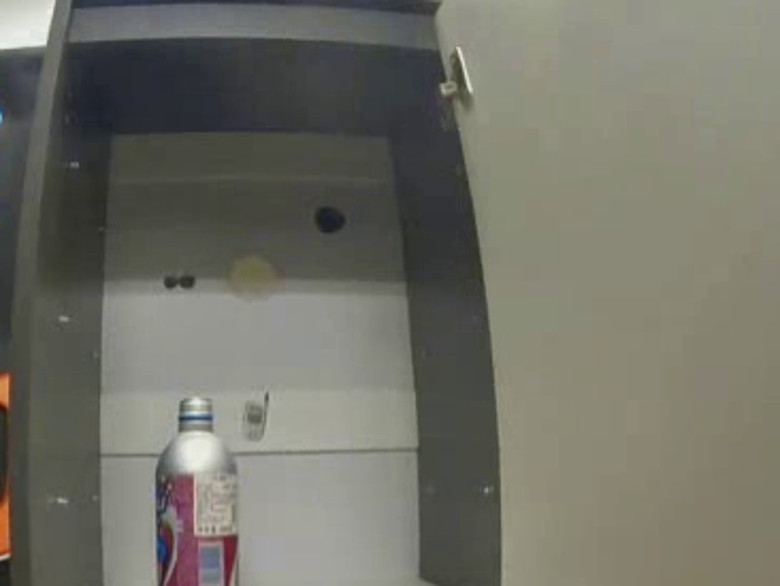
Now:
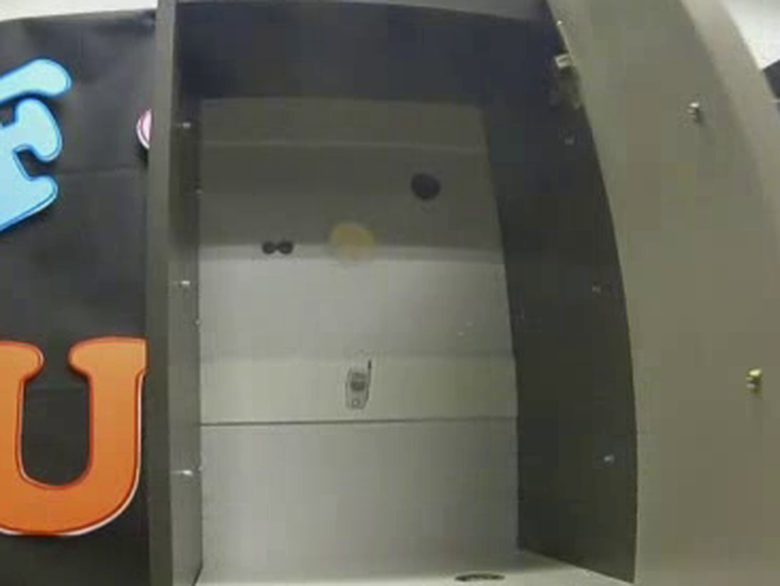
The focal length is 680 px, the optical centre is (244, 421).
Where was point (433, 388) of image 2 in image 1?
[331, 420]
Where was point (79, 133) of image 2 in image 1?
[6, 168]
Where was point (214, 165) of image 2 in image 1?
[120, 201]
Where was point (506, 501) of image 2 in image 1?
[405, 531]
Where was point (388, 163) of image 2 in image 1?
[292, 196]
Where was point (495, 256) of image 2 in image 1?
[398, 289]
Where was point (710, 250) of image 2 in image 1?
[568, 277]
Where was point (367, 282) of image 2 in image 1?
[267, 315]
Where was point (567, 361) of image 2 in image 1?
[454, 392]
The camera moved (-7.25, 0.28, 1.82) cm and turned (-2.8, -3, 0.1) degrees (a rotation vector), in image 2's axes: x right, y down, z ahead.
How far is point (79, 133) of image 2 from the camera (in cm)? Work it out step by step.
Match in image 1: (6, 168)
Lens distortion: too large to triangulate
Depth ≈ 96.5 cm
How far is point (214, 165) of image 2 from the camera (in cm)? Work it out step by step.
Match in image 1: (120, 201)
Lens distortion: too large to triangulate
Depth ≈ 74.1 cm
